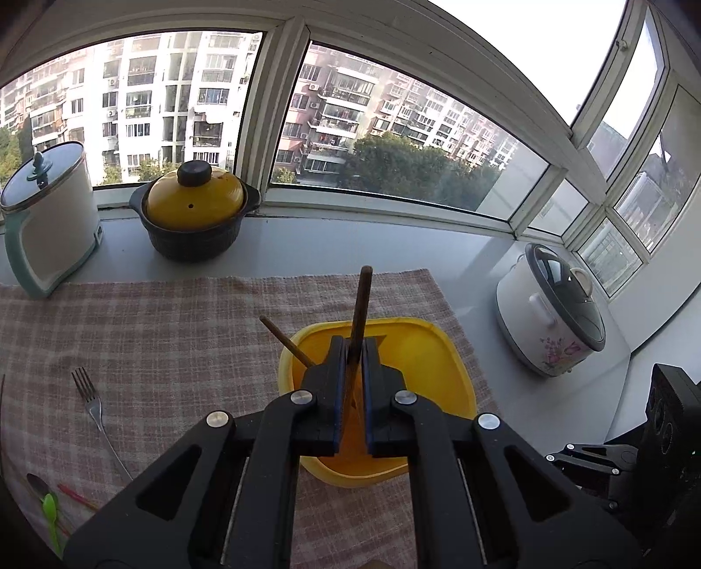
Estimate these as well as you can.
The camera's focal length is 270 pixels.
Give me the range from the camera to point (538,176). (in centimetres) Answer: 72.9 centimetres.
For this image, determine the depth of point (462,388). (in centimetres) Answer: 19.6 centimetres.
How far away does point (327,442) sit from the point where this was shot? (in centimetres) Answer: 6.6 centimetres.
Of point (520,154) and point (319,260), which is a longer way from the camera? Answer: Point (520,154).
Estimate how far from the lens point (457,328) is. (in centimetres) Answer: 43.0 centimetres.
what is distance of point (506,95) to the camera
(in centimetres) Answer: 38.7 centimetres.
